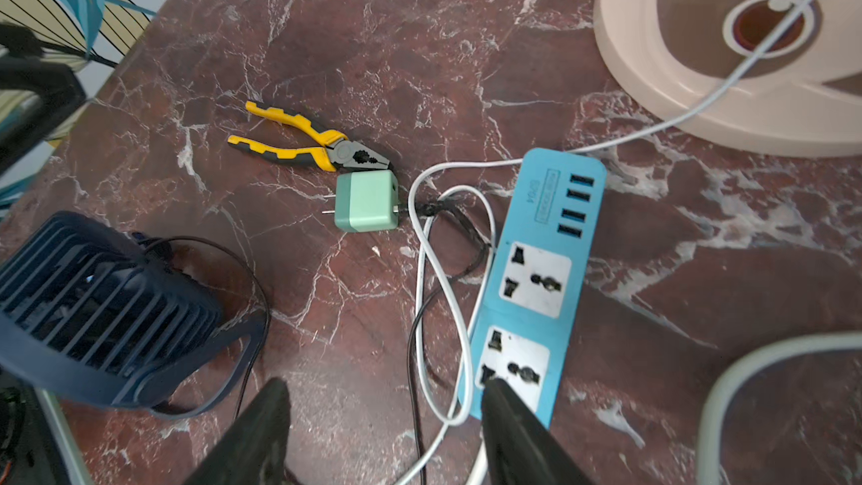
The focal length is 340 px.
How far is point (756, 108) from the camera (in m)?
0.197
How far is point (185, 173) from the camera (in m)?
0.366
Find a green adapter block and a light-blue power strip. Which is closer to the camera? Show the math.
Green adapter block: at (367, 192), depth ≈ 25.9 cm
Light-blue power strip: at (526, 314), depth ≈ 19.7 cm
Compare the depths: 19.7 < 25.9
Closer: light-blue power strip
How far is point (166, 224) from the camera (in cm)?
35.3
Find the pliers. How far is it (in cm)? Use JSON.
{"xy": [340, 152], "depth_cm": 29.0}
